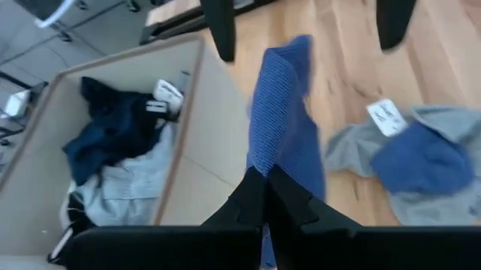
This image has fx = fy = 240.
From one position equally far from both, which of the navy cloth at x=422, y=164 or the white tag at x=389, y=121 would only fit entirely in the frame at a wider zoom?
a. the navy cloth
b. the white tag
a.
If I poke the navy cloth at x=422, y=164 on its right side, will it slide toward the centre of the photo?
a. yes
b. no
a.
If only a small patch of counter is free, is the white tag at x=389, y=121 the better one to put there rather than the navy cloth at x=422, y=164?
a. yes
b. no
a.
